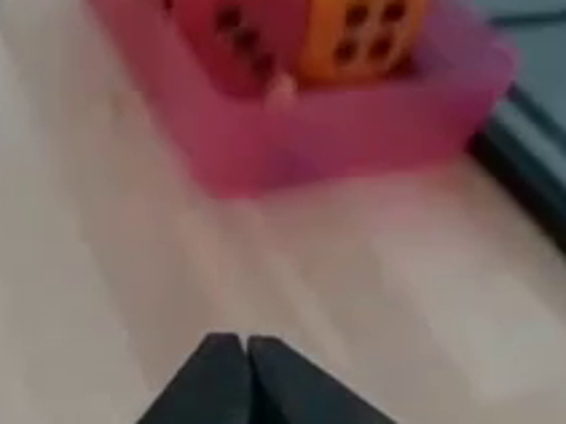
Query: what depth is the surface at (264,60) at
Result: The camera is 50.5 cm from the surface at (264,60).
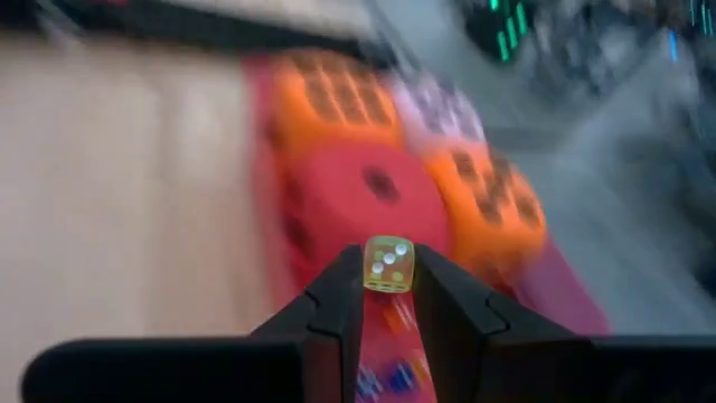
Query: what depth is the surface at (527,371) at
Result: The camera is 4.8 cm from the surface at (527,371).
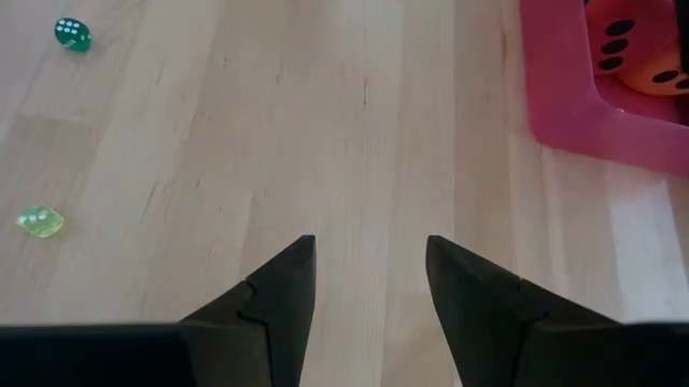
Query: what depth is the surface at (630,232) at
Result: The camera is 28.2 cm from the surface at (630,232).
